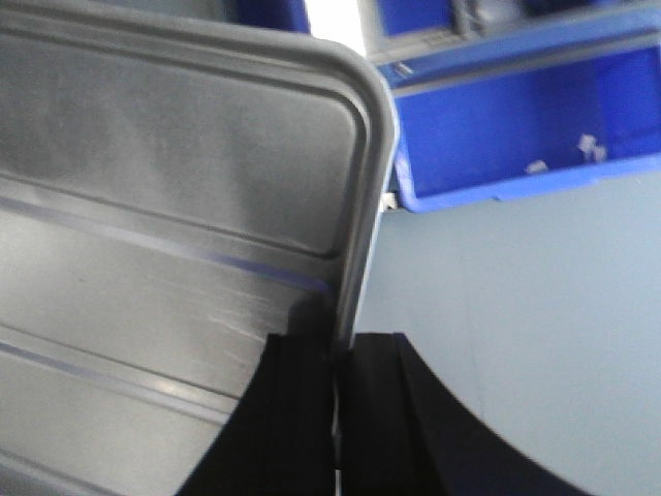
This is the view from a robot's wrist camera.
Q: Along the viewing direction, how far away is point (200,386), in inches?
A: around 5.7in
Q: Compute the depth of point (273,410) in camera coordinates. Answer in inches.
A: around 3.2in
Q: Need depth of point (256,158) from the camera. Answer in inches.
A: around 4.9in
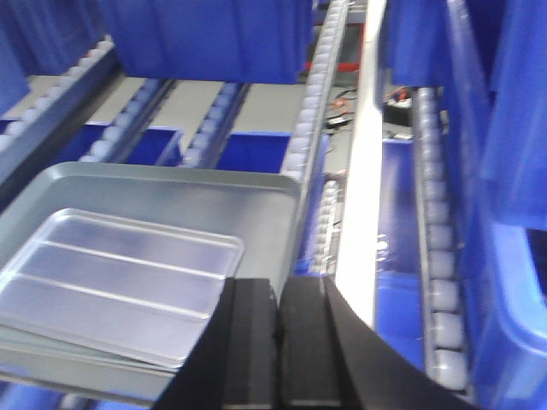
Q: Along the viewing direction, how far away is point (397,34), in inches?
A: around 26.9in
Q: Compute the depth of point (526,367) in camera coordinates. Answer in inches.
A: around 10.0in
Q: Need depth of point (505,97) from the camera. Answer in inches.
A: around 9.6in
